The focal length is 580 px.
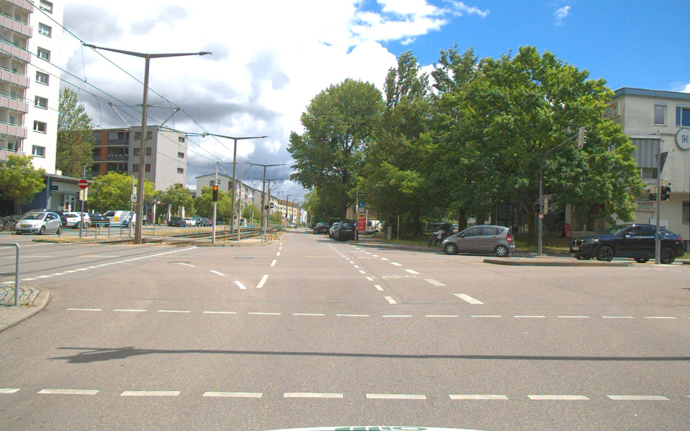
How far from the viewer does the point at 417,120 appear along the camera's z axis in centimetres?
4806

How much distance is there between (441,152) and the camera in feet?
144

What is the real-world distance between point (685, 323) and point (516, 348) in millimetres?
3434

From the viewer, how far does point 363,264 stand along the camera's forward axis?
19.6 m

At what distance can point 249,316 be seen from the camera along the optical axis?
28.8 ft

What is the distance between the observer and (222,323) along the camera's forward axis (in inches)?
321

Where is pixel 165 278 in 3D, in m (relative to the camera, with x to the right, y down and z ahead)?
(-4.40, 1.50, 13.75)

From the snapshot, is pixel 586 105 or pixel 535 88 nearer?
pixel 586 105

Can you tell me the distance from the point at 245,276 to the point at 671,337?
9.99 meters

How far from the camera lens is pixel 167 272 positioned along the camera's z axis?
15418 mm

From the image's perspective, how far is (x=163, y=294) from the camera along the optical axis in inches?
434

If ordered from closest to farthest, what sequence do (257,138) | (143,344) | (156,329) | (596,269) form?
1. (143,344)
2. (156,329)
3. (596,269)
4. (257,138)

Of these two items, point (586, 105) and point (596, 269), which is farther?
point (586, 105)

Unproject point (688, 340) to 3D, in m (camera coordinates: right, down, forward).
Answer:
(4.24, 1.54, 7.28)

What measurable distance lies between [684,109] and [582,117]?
1365 centimetres

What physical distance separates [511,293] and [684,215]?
37.5 m

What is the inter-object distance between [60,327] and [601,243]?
22.0m

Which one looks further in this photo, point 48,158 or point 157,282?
point 48,158

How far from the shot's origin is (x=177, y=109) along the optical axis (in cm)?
3086

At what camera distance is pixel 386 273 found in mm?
16205

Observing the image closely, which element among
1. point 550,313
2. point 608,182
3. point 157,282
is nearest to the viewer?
point 550,313

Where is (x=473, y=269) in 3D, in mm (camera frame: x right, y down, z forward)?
(3829, 1716, 18039)

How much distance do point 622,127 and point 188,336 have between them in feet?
130
